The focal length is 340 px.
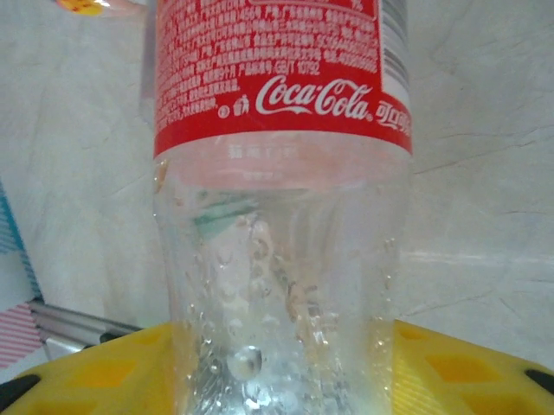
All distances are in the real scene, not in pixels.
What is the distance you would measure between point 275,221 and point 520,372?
0.053 m

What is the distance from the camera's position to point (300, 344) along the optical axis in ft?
0.198

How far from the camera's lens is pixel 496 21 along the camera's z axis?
0.515ft

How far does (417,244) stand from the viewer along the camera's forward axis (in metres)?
0.204

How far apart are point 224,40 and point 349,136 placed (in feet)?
0.092

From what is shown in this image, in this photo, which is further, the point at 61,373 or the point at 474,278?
the point at 474,278

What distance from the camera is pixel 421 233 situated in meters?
0.202

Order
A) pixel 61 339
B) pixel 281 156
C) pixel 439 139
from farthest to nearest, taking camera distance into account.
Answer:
pixel 61 339 → pixel 439 139 → pixel 281 156

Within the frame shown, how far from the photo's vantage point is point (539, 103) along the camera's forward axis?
15.7 centimetres

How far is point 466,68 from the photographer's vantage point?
16.8 centimetres

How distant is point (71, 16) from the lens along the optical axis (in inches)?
12.16

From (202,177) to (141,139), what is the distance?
0.271m

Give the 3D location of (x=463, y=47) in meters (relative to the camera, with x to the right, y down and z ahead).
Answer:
(0.094, -0.079, 0.166)

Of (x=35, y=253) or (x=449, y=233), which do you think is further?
(x=35, y=253)

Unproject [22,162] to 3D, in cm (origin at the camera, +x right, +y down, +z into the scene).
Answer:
(-32.4, -5.9, 43.7)

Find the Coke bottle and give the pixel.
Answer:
[277,217]

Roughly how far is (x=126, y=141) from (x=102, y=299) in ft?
0.739

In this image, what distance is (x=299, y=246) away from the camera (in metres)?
0.060
